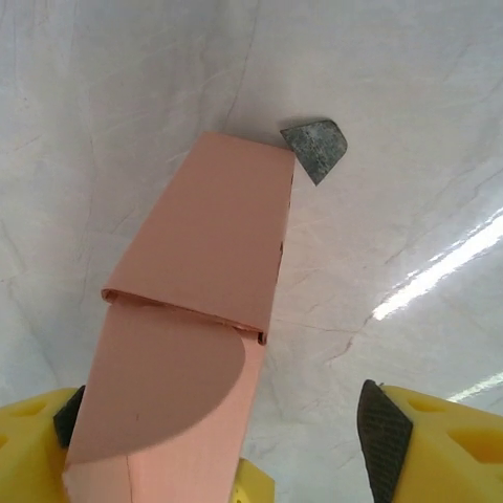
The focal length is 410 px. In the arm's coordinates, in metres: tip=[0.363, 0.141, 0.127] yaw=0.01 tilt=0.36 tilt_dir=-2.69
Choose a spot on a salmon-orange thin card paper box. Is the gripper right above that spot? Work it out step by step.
Salmon-orange thin card paper box: pixel (159, 432)
Going straight down, the gripper lands at: (307, 189)
Offset right in the picture ≈ -0.009 m
Offset up in the picture ≈ 0.010 m (measured in the arm's xy plane; from this camera angle, the point appears below the landing spot)
Picture right, in the arm's axes = (cos(yaw), sin(yaw)) = (cos(0.01), sin(0.01)) = (1.000, 0.010)
Picture up, in the arm's axes = (-sin(yaw), cos(yaw)) = (-0.010, 1.000)
Move = offset right × picture right + offset up × picture up = -0.009 × (1.000, 0.010) + 0.010 × (-0.010, 1.000) = (-0.009, 0.010) m
New position = tip + move = (0.363, 0.141) + (-0.009, 0.010) = (0.354, 0.151) m
Distance to move = √((-0.009)² + 0.010²) = 0.013 m
Lined up (within 0.02 m)? 0.013 < 0.02, so yes
